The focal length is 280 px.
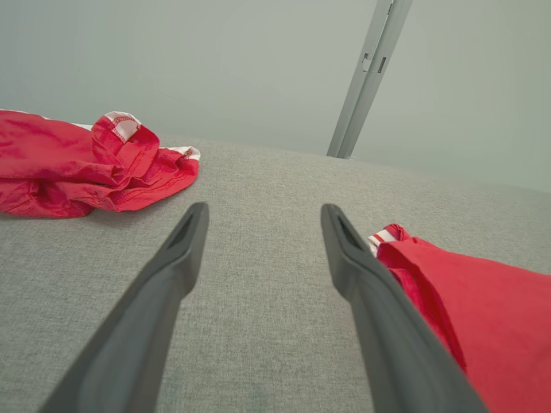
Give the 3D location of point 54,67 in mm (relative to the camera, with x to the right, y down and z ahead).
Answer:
(-516, -325, 588)

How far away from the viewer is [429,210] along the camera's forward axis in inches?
14.37

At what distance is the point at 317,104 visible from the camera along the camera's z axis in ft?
2.302

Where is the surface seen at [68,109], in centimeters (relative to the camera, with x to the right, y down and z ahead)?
(-52.0, -24.5, 64.4)

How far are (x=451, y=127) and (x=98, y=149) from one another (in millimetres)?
843

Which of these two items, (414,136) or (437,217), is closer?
(437,217)

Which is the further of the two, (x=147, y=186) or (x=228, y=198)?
(x=228, y=198)

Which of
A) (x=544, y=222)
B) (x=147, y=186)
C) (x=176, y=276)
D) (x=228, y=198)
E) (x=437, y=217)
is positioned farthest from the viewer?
(x=544, y=222)

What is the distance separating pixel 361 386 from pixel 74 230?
242 mm

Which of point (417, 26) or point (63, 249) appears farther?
point (417, 26)

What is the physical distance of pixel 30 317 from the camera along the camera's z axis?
16.2cm

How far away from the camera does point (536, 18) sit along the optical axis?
2.064 feet

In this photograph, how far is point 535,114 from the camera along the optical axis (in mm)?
771

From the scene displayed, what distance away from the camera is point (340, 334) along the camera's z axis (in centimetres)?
20.3

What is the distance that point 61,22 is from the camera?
21.22 inches

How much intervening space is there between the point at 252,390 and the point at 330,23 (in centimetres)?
68.1

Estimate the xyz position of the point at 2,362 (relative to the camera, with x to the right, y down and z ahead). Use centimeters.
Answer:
(-15.4, 8.9, 14.1)

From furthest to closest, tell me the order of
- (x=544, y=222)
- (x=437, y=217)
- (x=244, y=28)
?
(x=244, y=28)
(x=544, y=222)
(x=437, y=217)

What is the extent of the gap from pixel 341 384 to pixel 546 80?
944 mm

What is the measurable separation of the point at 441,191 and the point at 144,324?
461 mm

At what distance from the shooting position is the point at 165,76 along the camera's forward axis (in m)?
0.626

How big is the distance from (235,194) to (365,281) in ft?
0.787

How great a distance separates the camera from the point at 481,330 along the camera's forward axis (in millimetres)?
183
